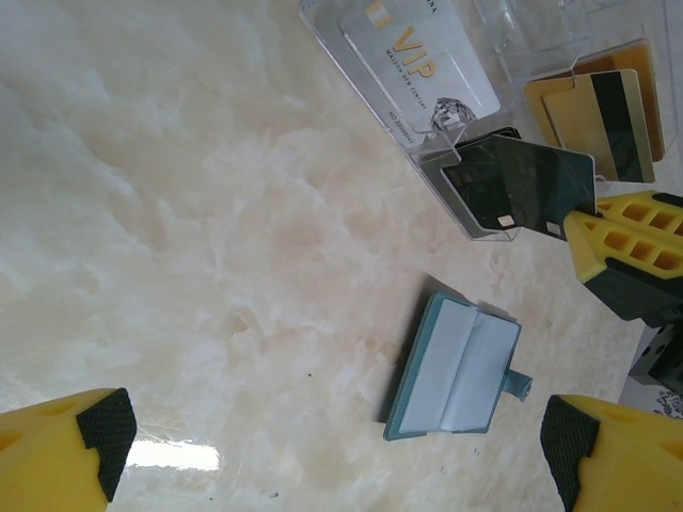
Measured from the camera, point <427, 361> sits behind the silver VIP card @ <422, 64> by 0.09 meters.
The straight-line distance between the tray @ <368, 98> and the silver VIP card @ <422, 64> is 0.03 meters.
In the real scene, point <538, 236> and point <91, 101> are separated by 0.36 meters, point to point.
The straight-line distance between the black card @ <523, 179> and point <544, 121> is 0.04 meters.
